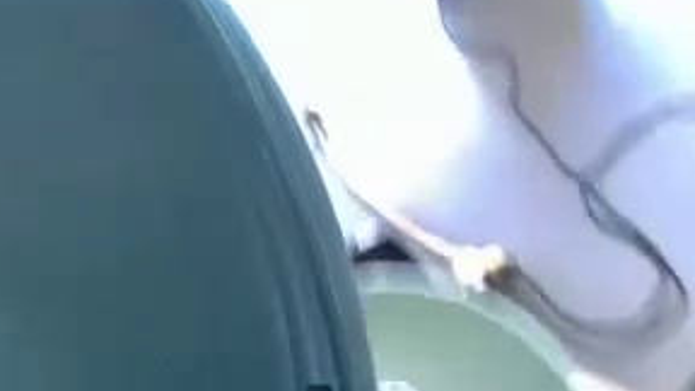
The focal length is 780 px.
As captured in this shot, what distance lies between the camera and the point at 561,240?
5.282ft

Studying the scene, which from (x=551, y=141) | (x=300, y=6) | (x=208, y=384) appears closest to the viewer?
(x=208, y=384)

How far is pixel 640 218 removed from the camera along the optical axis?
1555 mm

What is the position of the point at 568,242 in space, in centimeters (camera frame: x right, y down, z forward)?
(43.5, 9.8, 160.0)

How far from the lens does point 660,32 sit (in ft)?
6.08

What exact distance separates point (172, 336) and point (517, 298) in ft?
4.91

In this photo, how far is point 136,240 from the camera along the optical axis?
5.12 inches

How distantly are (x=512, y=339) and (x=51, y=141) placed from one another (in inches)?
6.92

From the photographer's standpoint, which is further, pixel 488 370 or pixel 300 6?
pixel 300 6

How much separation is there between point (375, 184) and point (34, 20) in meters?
1.86

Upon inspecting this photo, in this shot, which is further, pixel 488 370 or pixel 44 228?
pixel 488 370

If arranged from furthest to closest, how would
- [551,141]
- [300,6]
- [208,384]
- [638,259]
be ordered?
[300,6], [551,141], [638,259], [208,384]

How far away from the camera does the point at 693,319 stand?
1.37 meters

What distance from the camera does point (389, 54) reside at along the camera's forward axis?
7.630 ft

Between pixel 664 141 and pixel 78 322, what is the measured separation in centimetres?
166.6

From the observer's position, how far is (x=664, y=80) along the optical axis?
1.75 m

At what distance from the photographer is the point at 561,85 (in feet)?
6.24

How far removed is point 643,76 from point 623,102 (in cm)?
7.7

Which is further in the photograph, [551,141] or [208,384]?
[551,141]

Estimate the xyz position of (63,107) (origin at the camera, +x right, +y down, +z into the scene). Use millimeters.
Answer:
(-49, -15, 134)

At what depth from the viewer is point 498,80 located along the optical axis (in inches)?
79.55

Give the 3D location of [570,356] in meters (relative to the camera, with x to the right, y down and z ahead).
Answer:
(0.401, 0.293, 1.430)

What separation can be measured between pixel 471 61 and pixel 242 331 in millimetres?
2055
